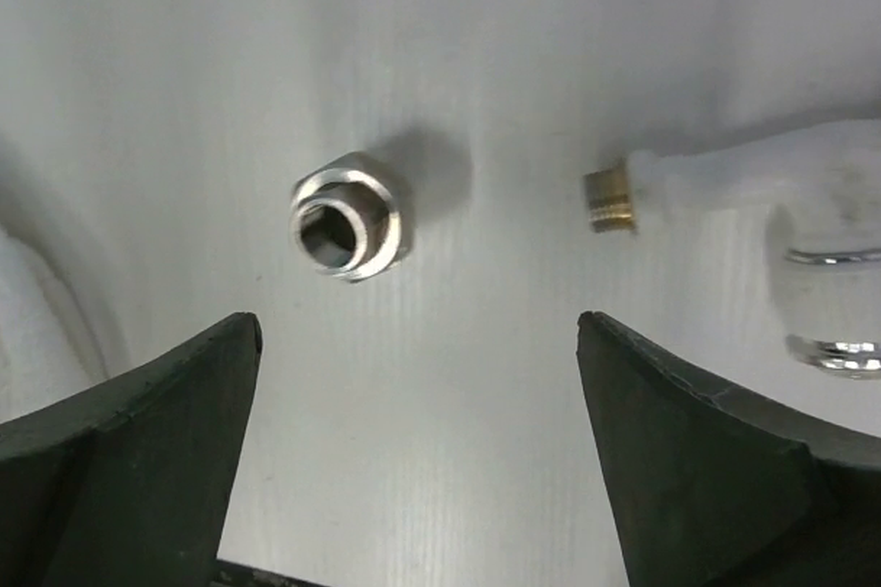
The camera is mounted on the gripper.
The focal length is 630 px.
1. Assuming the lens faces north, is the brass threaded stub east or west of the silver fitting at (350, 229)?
East.
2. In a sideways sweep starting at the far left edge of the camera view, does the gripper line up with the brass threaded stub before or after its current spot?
After.
